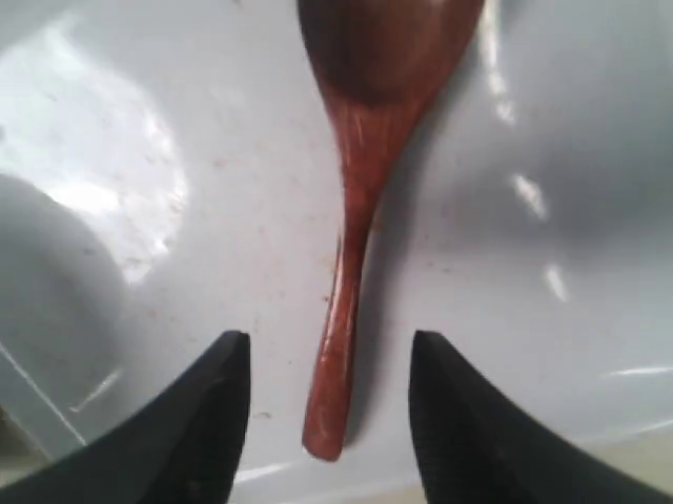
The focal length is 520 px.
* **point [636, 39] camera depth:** 116 millimetres
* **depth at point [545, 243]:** 144 millimetres
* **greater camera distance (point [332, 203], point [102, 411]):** Point [102, 411]
